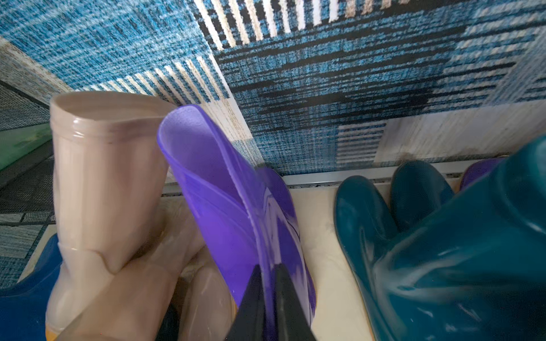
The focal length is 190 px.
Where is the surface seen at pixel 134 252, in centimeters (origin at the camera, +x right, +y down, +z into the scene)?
(-17.1, 9.9, 24.2)

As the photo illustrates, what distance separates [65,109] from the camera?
13.0 centimetres

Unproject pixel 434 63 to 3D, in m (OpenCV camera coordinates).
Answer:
(0.186, -0.111, 0.216)

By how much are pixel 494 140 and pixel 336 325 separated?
0.365 meters

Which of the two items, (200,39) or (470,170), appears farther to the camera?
(470,170)

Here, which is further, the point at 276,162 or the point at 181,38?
the point at 276,162

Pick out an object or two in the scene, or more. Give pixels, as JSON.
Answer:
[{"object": "tall purple rain boot", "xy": [223, 207]}]

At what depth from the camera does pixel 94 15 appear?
0.186 meters

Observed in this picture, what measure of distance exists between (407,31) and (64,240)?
381 mm

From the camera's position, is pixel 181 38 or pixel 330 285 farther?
pixel 330 285

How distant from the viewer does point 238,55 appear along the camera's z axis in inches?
8.55

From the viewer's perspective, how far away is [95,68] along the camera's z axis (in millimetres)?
237

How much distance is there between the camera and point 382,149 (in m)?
0.340

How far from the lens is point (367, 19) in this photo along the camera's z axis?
18.4 centimetres

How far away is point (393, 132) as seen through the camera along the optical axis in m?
0.306

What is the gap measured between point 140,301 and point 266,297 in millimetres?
206

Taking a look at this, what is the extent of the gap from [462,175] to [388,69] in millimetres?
251

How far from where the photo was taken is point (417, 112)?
27.1 centimetres
